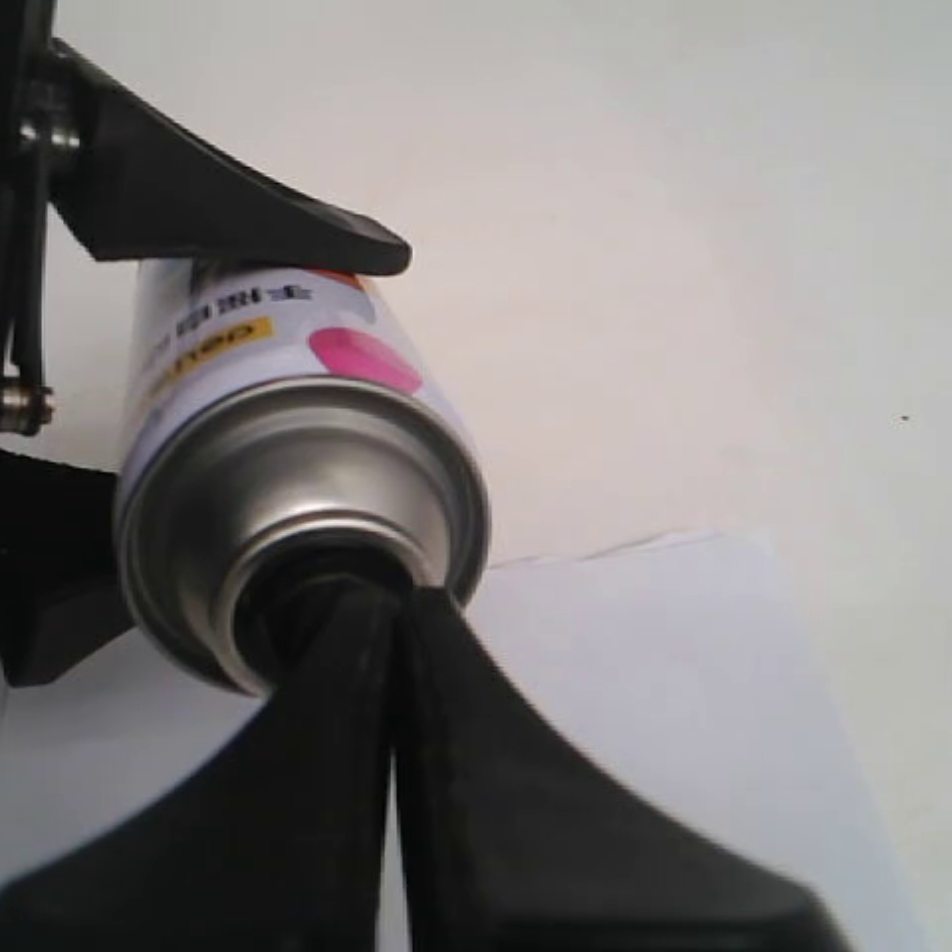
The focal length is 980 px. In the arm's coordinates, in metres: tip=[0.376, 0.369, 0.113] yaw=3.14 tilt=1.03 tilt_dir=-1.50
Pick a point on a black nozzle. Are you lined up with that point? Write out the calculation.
Black nozzle: at (278, 590)
Spot straight below the gripper: (443, 943)
Offset right in the picture ≈ -0.015 m
Offset up in the picture ≈ 0.018 m
Picture right, in the arm's axes = (cos(yaw), sin(yaw)) = (cos(3.14), sin(3.14)) = (-1.000, 0.002)
Picture up, in the arm's axes = (-sin(yaw), cos(yaw)) = (-0.002, -1.000)
Move = offset right × picture right + offset up × picture up = -0.015 × (-1.000, 0.002) + 0.018 × (-0.002, -1.000) = (0.015, -0.018) m
Goal = tip + move = (0.376, 0.369) + (0.015, -0.018) = (0.391, 0.351) m
Distance to move = √(0.015² + (-0.018)²) = 0.023 m
Lined up (within 0.02 m)? 0.023 ≥ 0.02, so no
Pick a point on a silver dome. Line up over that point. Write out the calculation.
Silver dome: at (242, 496)
Spot straight below the gripper: (443, 943)
Offset right in the picture ≈ -0.020 m
Offset up in the picture ≈ 0.030 m
Picture right, in the arm's axes = (cos(yaw), sin(yaw)) = (cos(3.14), sin(3.14)) = (-1.000, 0.002)
Picture up, in the arm's axes = (-sin(yaw), cos(yaw)) = (-0.002, -1.000)
Move = offset right × picture right + offset up × picture up = -0.020 × (-1.000, 0.002) + 0.030 × (-0.002, -1.000) = (0.020, -0.030) m
Goal = tip + move = (0.376, 0.369) + (0.020, -0.030) = (0.396, 0.339) m
Distance to move = √(0.020² + (-0.030)²) = 0.036 m
Lined up already (within 0.02 m)? 0.036 ≥ 0.02, so no
